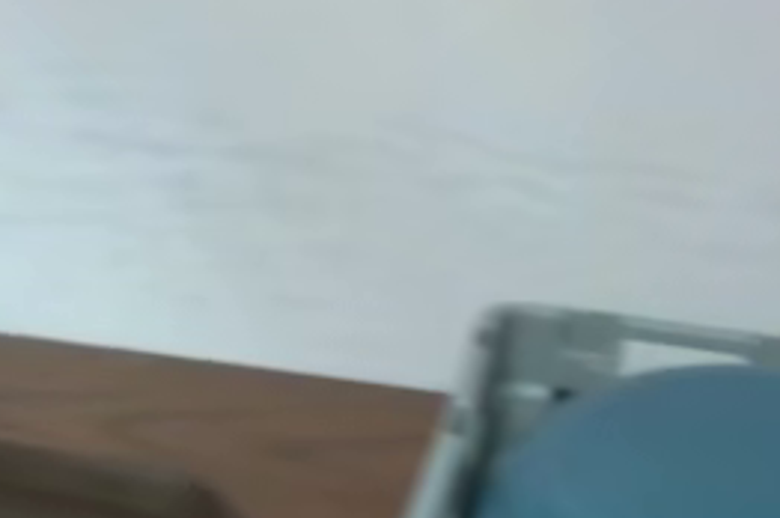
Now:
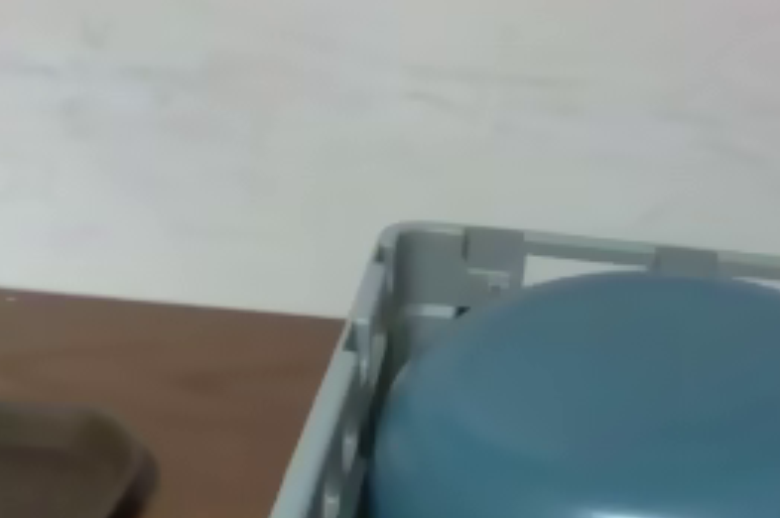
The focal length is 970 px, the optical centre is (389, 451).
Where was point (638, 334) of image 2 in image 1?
[742, 430]
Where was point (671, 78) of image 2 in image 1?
[774, 170]
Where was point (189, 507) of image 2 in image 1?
out of view
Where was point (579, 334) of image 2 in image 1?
[681, 428]
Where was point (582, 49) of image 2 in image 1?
[685, 139]
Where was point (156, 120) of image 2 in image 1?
[267, 196]
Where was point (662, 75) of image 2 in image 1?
[765, 167]
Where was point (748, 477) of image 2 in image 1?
out of view
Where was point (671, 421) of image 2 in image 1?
out of view
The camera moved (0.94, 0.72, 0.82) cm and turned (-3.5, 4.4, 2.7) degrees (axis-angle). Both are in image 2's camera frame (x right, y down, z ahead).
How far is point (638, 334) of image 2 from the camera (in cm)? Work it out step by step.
Same point in image 1: (742, 430)
Lens distortion: small
Without the rotation = (742, 430) rotated by (3.5, -4.4, -2.7) degrees = (658, 357)
Shift in y = 357 - 334 = 23 px
Pixels from centre = 357 - 451 = -94 px
Depth = (focal length * move down - pixels from centre * move ahead) / shift = (970 * 0.72 - (-94) * 0.82) / 23 = (698.4 - (-77.08)) / 23 = 775.48 / 23 = 33.7 cm
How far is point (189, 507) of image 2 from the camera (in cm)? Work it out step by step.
Same point in image 1: out of view, so can't triangulate
Estimated depth: about 43.0 cm
